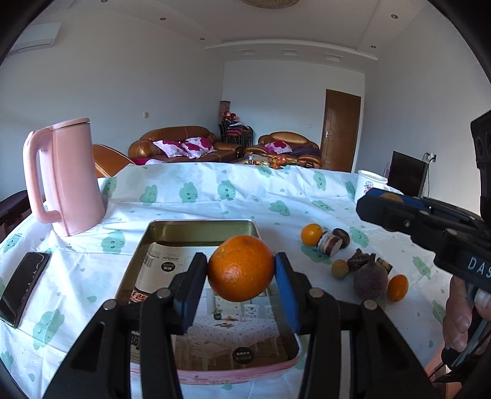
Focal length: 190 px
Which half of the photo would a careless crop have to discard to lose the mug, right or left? right
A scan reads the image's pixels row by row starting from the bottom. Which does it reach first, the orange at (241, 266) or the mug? the orange
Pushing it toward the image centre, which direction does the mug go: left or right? left
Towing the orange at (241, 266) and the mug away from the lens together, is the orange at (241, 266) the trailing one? yes
